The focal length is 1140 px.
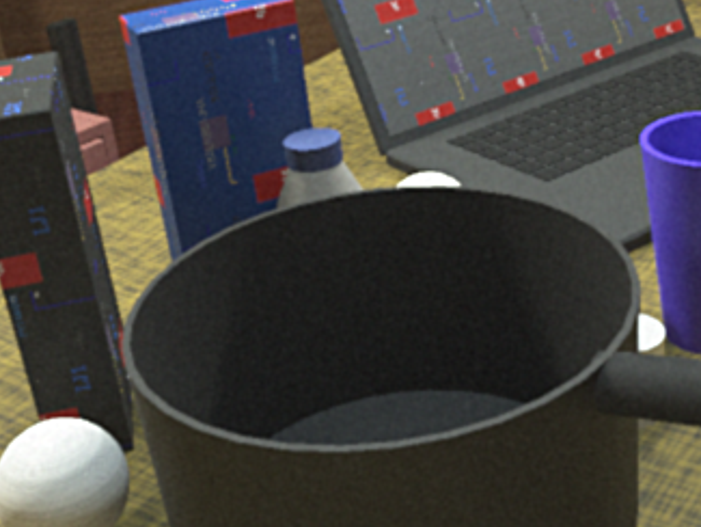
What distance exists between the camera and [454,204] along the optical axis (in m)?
0.528

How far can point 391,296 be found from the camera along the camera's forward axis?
1.828 ft

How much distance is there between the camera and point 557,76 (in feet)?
3.041

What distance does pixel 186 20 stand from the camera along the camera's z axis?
23.56 inches

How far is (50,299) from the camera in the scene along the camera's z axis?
53.0cm

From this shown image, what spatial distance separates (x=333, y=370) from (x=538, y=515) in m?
0.198

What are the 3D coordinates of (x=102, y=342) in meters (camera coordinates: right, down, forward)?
(-0.116, 0.036, 0.545)

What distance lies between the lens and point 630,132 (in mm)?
819

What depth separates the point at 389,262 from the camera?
54.9cm

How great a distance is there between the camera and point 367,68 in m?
0.848

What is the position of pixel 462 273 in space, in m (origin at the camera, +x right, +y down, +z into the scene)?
(0.054, 0.005, 0.543)

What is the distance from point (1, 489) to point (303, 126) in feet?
0.851

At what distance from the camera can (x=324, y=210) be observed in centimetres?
53.4

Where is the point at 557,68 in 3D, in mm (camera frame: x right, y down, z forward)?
(171, -161, 927)
